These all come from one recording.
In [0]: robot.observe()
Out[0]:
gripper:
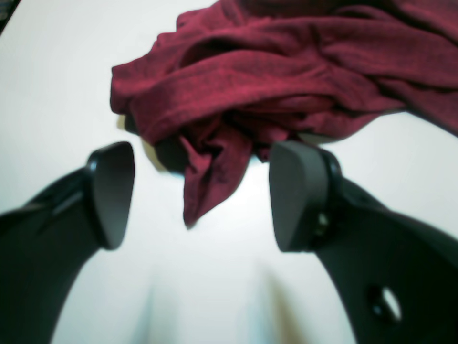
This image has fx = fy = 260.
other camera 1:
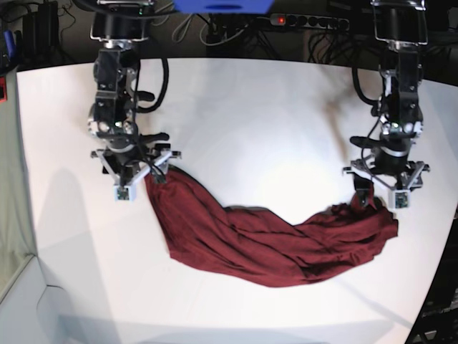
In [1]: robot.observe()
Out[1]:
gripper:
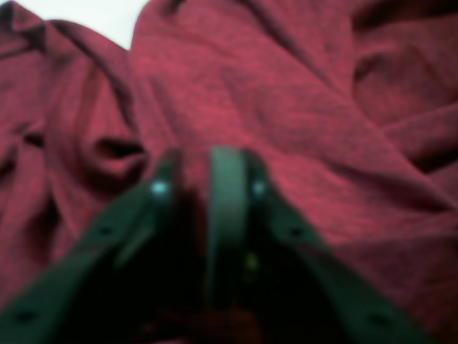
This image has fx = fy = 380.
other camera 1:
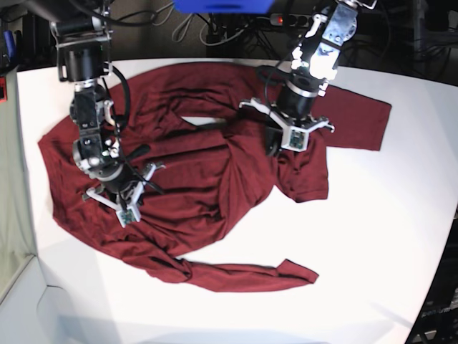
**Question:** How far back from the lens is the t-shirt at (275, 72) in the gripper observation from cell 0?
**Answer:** 18.3 cm.

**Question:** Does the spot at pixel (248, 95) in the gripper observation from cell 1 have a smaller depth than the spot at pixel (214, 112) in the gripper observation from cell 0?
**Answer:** Yep.

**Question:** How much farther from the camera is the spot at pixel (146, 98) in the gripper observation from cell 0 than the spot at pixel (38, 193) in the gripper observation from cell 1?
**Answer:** 5.2 cm.

